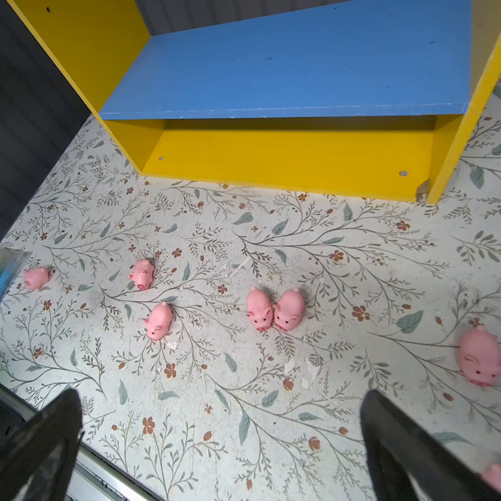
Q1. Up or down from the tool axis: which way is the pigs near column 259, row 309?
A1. Down.

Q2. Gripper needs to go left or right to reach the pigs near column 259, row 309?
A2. Right.

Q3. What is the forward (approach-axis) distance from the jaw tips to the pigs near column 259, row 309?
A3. About 21.5 cm.

